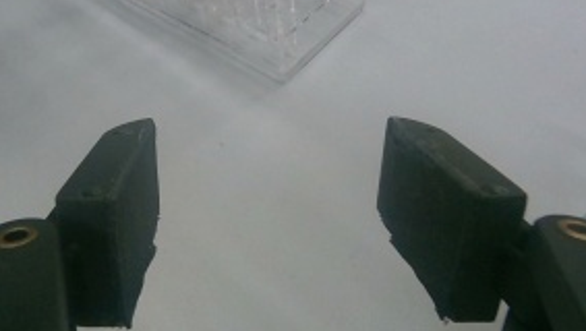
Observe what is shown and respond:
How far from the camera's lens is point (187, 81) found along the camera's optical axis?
25.6 cm

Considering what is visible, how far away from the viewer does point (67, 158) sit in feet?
0.74

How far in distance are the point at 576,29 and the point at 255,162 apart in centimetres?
20.0

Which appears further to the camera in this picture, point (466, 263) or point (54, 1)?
point (54, 1)

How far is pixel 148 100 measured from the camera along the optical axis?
0.25m

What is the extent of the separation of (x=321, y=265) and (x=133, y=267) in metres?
0.12

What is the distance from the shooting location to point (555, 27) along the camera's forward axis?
0.902 feet

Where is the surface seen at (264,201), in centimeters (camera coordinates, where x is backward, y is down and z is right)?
(-21.2, 1.7, -1.4)

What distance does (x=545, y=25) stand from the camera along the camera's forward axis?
0.904 ft

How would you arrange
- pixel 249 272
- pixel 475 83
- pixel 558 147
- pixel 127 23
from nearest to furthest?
pixel 249 272 → pixel 558 147 → pixel 475 83 → pixel 127 23

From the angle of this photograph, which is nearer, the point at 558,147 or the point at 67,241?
the point at 67,241

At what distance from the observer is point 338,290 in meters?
0.19

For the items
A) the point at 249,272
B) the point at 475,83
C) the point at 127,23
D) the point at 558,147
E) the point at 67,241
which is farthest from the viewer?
the point at 127,23

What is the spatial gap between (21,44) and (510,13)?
307 millimetres

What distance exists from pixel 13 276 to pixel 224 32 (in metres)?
0.23

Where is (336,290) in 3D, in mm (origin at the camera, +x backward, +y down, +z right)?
(-189, 51, 17)

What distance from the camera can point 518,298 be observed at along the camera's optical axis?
0.08m

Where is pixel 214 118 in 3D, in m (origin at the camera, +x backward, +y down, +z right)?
(-0.240, -0.025, -0.043)

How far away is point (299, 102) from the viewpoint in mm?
246

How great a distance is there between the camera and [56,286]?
0.06m

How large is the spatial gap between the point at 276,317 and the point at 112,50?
0.633ft

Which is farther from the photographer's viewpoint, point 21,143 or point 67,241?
point 21,143

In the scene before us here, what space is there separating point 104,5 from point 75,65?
0.194 feet
